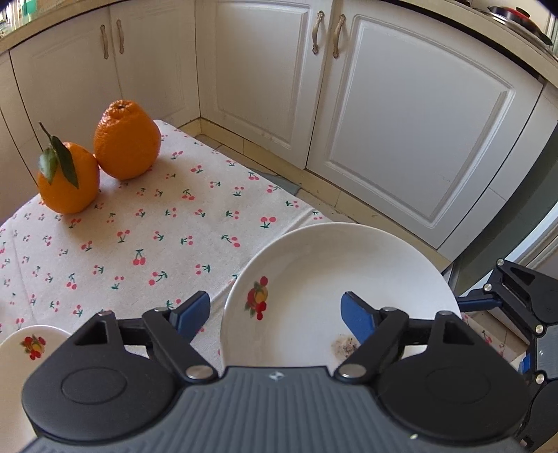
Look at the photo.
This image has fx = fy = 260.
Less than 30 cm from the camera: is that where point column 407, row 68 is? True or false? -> false
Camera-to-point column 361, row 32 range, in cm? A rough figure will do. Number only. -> 51
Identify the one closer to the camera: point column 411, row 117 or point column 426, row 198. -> point column 411, row 117
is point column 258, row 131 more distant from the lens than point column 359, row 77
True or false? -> true
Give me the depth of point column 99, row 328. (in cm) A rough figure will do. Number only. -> 8
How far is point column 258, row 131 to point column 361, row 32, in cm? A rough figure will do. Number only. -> 60
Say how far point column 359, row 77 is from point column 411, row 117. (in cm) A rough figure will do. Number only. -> 19
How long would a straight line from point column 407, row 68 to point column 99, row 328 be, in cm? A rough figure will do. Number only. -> 76
